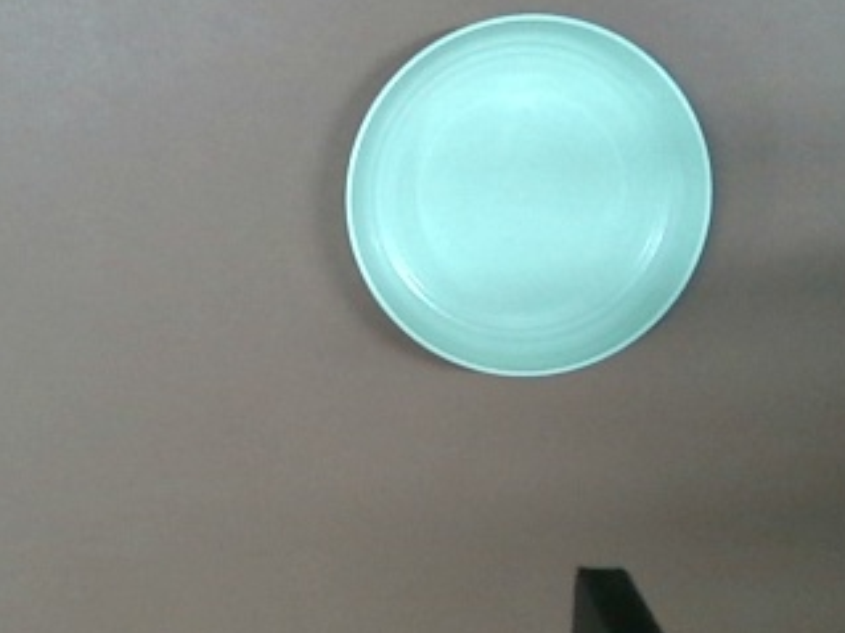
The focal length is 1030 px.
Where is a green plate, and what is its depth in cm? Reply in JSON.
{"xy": [531, 165], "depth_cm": 53.4}
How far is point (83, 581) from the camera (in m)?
0.58
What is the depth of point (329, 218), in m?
0.55
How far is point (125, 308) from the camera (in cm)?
55.6
